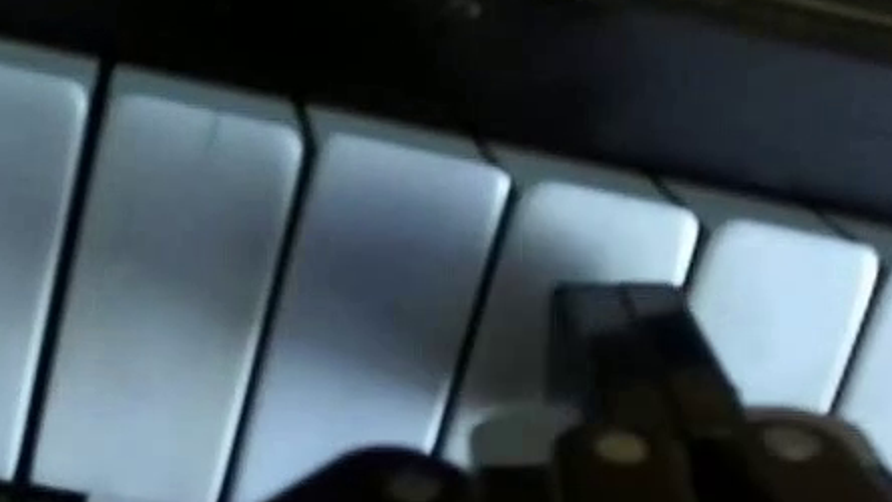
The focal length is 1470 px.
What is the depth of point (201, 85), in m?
0.176
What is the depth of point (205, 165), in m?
0.159
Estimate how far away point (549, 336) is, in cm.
16.4
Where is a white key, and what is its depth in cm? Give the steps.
Pixel: (404, 197)
Endpoints: (277, 308), (462, 347)
Apparent span = √((462 − 277)² + (347 − 308)²) = 189 px
Real span ≈ 2.2 cm
Distance = focal length × real span / apparent span = 1470 × 2.2 / 189 = 17.1 cm
